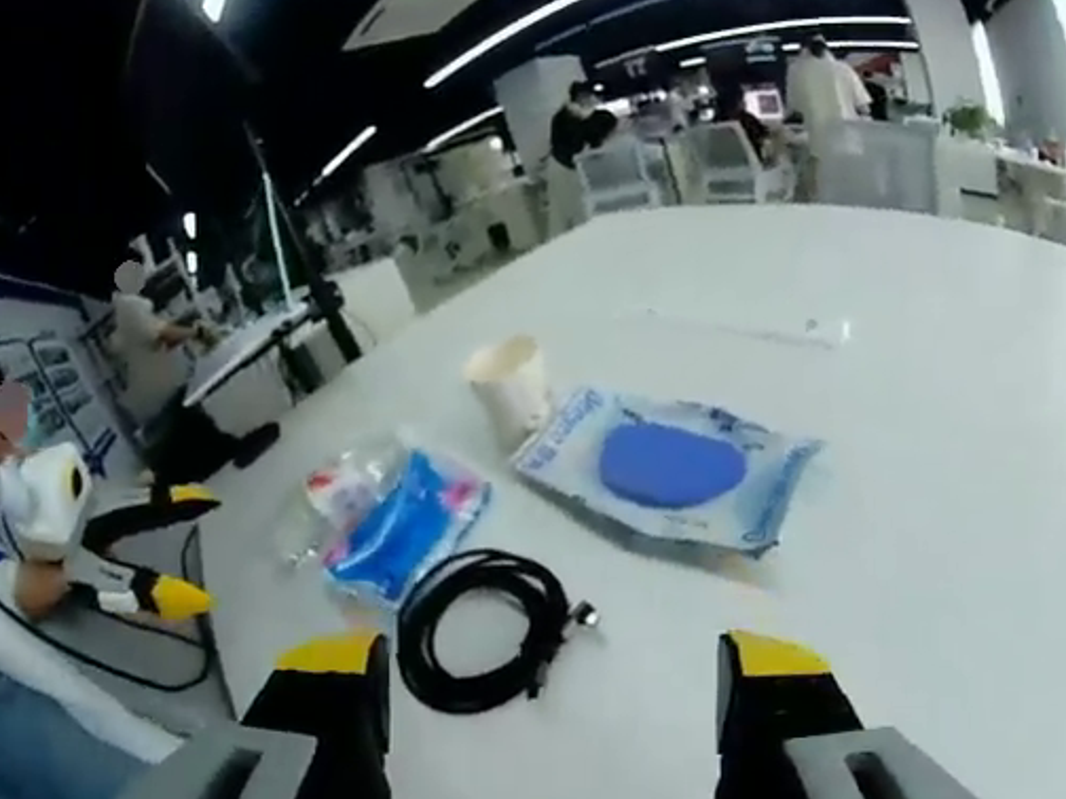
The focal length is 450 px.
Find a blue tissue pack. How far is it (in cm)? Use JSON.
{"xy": [699, 476], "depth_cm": 27.7}
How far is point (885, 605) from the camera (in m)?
0.171
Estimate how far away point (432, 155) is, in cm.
455.7
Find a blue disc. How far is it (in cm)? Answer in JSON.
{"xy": [652, 466], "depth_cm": 29.8}
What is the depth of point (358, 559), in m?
0.297
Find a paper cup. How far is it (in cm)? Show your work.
Pixel: (525, 409)
Edge pixels: (483, 405), (545, 374)
Apparent size = √((545 - 483)² + (405 - 374)²) = 69 px
Physical size ≈ 5.5 cm
Distance from the camera = focal length · physical size / apparent size = 450 · 5.5 / 69 = 35.9 cm
